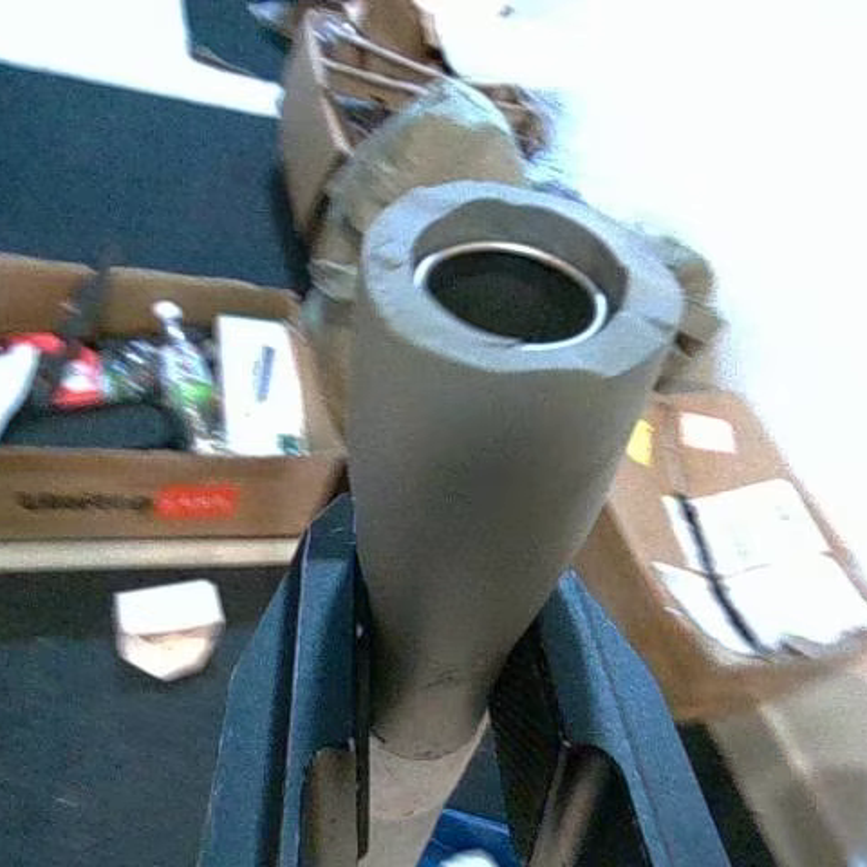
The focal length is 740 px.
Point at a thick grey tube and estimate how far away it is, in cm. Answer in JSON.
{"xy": [457, 510], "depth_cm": 6.3}
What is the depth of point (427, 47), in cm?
120.8
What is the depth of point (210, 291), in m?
1.009
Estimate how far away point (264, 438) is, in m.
0.970
